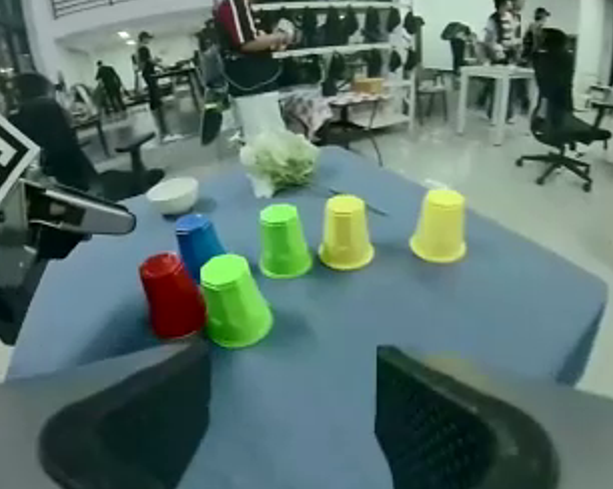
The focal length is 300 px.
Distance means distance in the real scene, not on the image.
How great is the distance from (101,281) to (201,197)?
0.909 feet

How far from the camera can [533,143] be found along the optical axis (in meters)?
2.69

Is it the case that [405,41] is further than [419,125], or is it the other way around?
[419,125]

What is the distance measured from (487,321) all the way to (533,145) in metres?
3.41

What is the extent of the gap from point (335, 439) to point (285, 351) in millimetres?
99

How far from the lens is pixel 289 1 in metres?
2.15

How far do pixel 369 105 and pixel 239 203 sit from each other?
6.989ft

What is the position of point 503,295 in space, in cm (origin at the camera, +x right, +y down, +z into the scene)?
(22.8, 6.4, 31.8)

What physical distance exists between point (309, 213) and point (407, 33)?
3294 mm

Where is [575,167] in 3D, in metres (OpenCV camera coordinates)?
(2.198, -0.555, 1.936)

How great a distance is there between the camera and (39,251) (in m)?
0.25

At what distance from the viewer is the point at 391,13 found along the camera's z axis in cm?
250.7

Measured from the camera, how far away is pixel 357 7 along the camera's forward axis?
7.741 feet

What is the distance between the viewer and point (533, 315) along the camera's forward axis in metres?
0.29

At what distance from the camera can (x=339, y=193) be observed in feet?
1.87

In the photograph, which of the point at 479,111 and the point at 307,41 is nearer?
the point at 307,41

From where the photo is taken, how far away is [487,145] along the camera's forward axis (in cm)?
275.0

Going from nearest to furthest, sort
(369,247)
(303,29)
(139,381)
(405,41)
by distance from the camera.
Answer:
1. (139,381)
2. (369,247)
3. (303,29)
4. (405,41)

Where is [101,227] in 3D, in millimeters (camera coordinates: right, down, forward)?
(-204, -12, 264)

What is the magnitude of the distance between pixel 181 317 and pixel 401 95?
3.61m

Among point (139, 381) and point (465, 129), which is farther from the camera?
point (465, 129)

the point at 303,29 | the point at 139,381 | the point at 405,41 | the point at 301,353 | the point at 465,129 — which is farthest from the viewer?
the point at 465,129

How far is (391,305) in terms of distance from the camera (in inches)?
13.14
